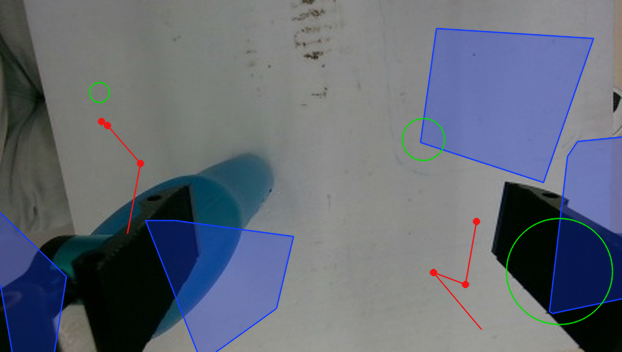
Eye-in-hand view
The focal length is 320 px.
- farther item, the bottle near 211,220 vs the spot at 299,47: The spot at 299,47.
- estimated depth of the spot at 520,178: 29.4 centimetres.
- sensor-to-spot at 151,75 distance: 27.7 centimetres.
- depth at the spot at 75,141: 28.3 centimetres.
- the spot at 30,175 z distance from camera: 39.0 centimetres.
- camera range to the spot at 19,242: 45.4 centimetres.
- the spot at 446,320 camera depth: 31.2 centimetres.
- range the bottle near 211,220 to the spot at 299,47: 19.4 centimetres.
